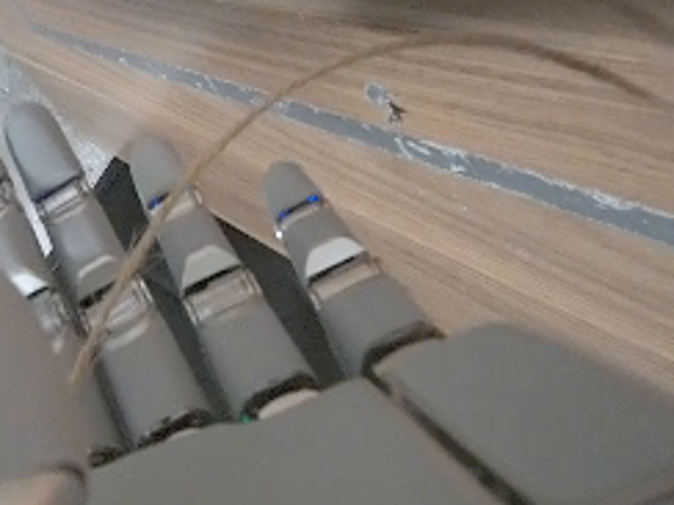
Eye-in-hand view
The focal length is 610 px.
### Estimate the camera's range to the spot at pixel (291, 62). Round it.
32 cm

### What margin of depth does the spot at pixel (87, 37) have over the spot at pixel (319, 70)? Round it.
17 cm

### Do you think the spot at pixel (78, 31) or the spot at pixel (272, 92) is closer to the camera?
the spot at pixel (272, 92)

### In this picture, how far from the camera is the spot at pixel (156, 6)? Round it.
36 cm

